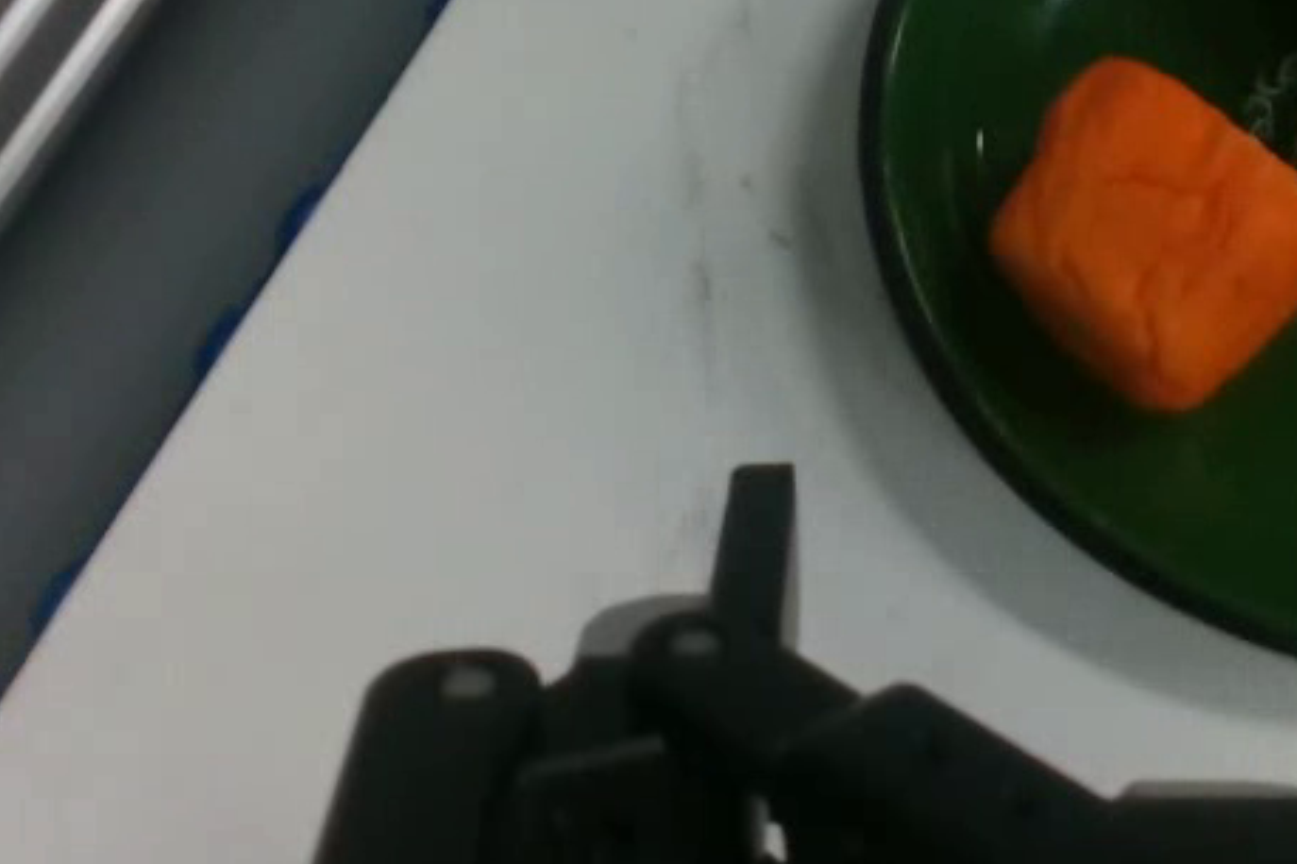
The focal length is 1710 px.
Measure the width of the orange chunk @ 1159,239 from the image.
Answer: 5.8 centimeters
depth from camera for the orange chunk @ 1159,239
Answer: 32.2 centimeters
